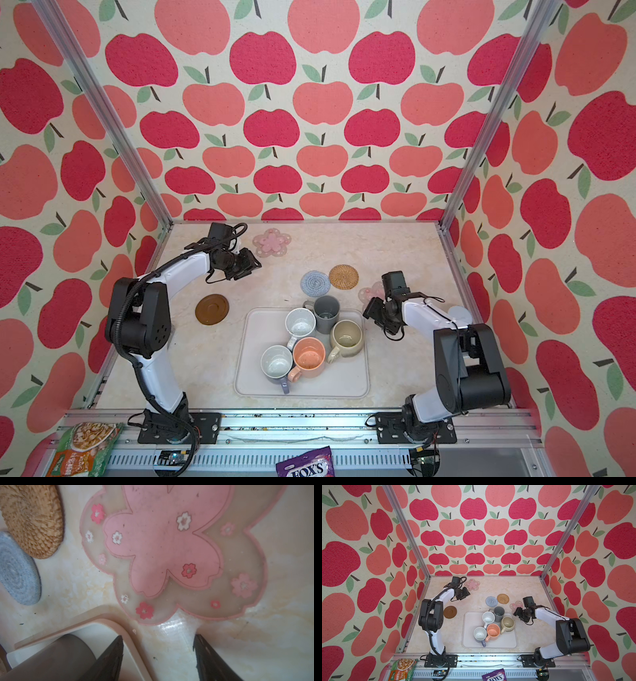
Which side of the fingers is the pink flower coaster at (161, 544) on, and how far over? Answer in m. Reply in plain English.
Answer: Best guess: 0.004 m to the right.
How far forward along the tool axis does the pink flower coaster at (161, 544) sit relative to the gripper's fingertips? Answer in m. Reply in plain English.
Answer: 0.027 m in the pointing direction.
how far is the pink flower coaster at (161, 544) off the gripper line vertically in the hand cam
Answer in m. Reply in plain English.
Answer: Estimate: 0.071 m up.
